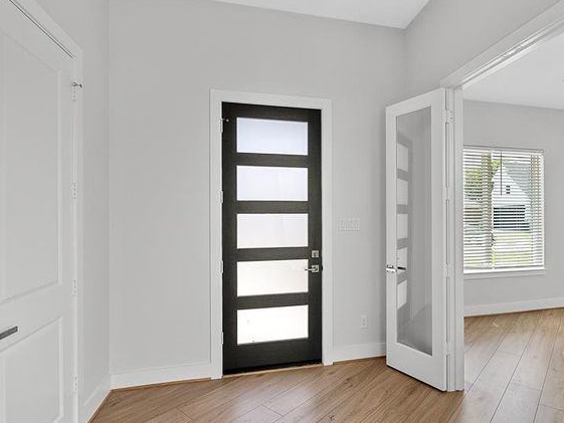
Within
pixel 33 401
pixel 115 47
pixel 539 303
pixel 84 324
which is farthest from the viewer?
pixel 539 303

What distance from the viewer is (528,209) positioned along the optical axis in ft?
17.9

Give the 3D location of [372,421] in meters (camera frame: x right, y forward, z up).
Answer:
(0.60, 2.48, -1.38)

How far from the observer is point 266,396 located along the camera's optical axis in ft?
9.61

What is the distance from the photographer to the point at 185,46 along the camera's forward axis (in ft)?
11.0

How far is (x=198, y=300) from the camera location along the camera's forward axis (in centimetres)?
332

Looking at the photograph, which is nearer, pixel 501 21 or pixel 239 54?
pixel 501 21

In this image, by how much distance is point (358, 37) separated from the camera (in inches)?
143

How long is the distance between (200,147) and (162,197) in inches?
20.3

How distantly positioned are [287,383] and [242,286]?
877 millimetres

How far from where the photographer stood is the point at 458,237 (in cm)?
287

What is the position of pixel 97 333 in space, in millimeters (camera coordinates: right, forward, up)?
(-1290, 2922, -865)

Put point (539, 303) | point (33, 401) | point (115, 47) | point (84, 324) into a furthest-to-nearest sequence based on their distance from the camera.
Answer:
point (539, 303)
point (115, 47)
point (84, 324)
point (33, 401)

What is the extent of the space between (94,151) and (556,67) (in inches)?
183

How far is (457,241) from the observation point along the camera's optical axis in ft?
9.43

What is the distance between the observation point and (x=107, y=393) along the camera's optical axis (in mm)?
3092

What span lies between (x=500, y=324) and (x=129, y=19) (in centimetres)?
521

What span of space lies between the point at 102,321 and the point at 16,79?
5.87 ft

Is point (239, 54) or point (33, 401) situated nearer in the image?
point (33, 401)

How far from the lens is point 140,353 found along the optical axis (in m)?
3.24

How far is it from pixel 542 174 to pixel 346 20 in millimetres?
3999

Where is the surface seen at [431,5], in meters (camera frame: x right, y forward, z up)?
(1.29, 3.22, 1.76)

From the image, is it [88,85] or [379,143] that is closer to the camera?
[88,85]
